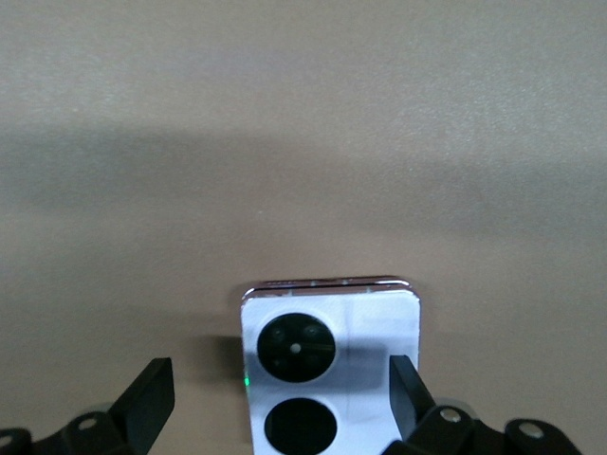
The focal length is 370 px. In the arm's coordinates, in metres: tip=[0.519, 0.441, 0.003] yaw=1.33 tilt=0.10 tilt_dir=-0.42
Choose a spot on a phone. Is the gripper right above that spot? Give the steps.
Phone: pixel (321, 338)
Where the gripper would land: (281, 362)
Gap right in the picture ≈ 0.017 m
Gap up in the picture ≈ 0.020 m
Picture right, in the arm's axes = (cos(yaw), sin(yaw)) = (cos(1.33), sin(1.33)) = (0.238, 0.971)
Picture up, in the arm's axes = (-sin(yaw), cos(yaw)) = (-0.971, 0.238)
Move = gap right × picture right + gap up × picture up = 0.017 × (0.238, 0.971) + 0.020 × (-0.971, 0.238) = (-0.015, 0.021) m
Goal = tip + move = (0.519, 0.441) + (-0.015, 0.021) = (0.504, 0.462) m
Distance to move = √((-0.015)² + 0.021²) = 0.026 m
Lined up (within 0.02 m)? 0.026 ≥ 0.02, so no
